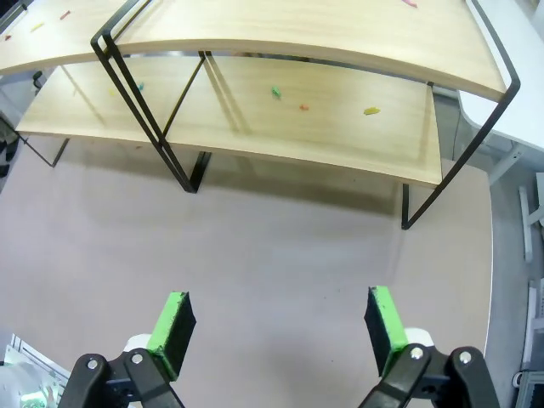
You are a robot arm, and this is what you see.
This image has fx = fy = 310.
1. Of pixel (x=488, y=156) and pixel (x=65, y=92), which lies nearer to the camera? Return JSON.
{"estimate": "pixel (x=65, y=92)"}
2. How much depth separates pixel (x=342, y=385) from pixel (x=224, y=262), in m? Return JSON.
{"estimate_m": 0.093}
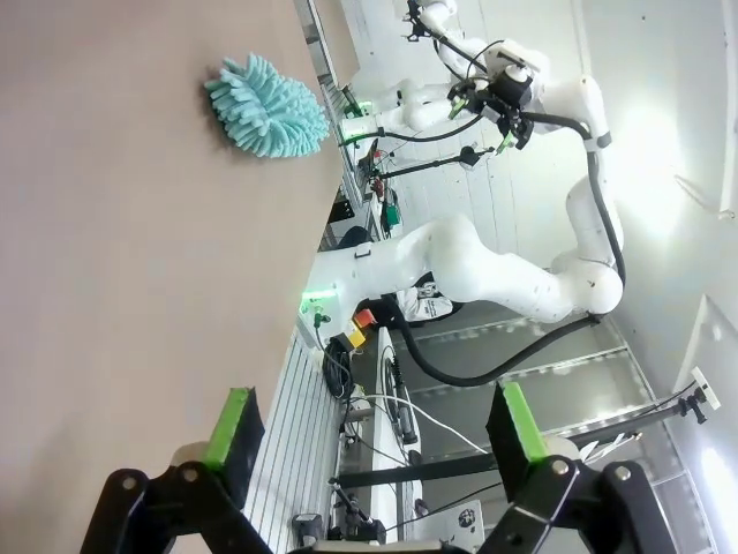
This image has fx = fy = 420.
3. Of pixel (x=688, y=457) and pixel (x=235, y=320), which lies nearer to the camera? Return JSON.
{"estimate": "pixel (x=235, y=320)"}
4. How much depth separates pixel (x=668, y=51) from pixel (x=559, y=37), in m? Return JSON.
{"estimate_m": 0.898}
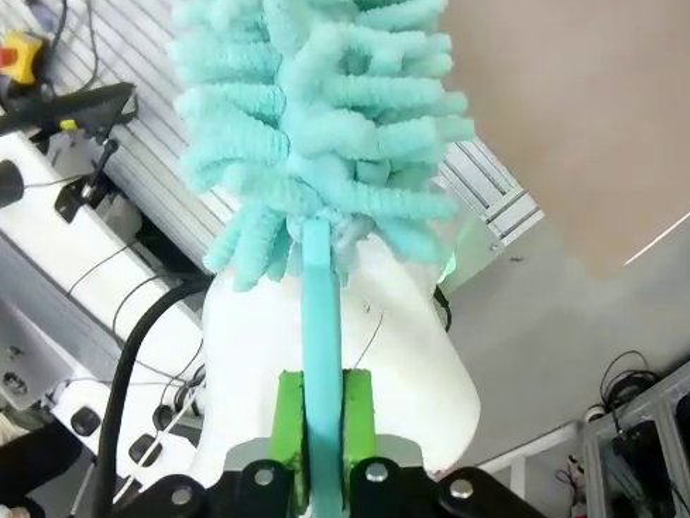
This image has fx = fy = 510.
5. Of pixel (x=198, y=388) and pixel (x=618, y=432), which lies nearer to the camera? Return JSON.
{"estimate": "pixel (x=198, y=388)"}
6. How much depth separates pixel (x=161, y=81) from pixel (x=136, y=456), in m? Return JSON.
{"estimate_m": 0.266}
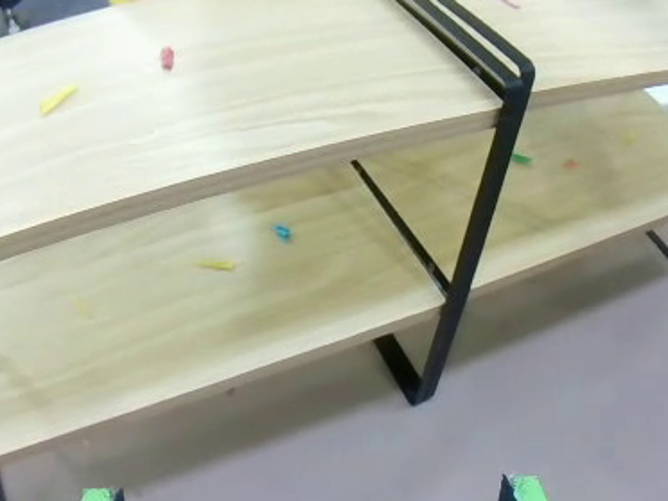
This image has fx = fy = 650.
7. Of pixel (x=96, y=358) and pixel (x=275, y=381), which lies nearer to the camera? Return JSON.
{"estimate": "pixel (x=96, y=358)"}
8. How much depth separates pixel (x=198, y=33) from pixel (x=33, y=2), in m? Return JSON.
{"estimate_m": 2.343}
